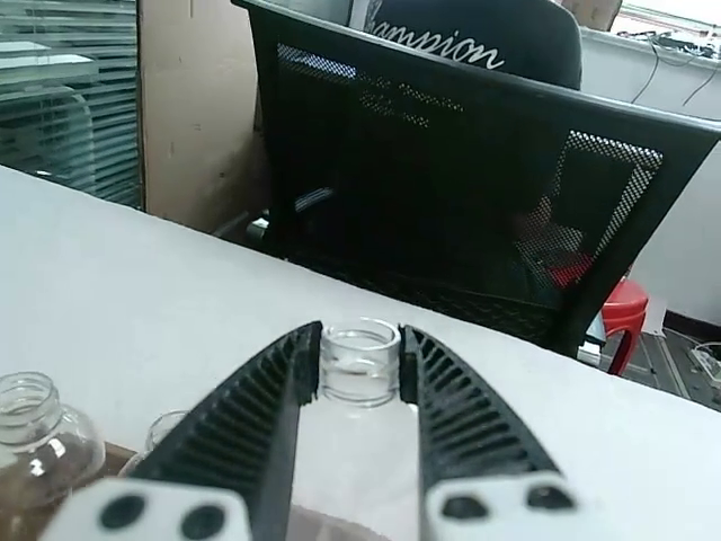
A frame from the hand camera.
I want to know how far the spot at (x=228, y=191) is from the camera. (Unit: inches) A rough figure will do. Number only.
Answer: 52
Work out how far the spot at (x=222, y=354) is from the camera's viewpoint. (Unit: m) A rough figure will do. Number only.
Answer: 0.36
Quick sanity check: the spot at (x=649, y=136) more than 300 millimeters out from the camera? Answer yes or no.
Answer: yes
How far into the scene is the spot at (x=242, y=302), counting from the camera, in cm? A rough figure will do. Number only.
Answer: 42
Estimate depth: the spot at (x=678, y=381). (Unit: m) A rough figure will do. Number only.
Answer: 1.75
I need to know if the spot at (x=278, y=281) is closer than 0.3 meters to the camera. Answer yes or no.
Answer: no
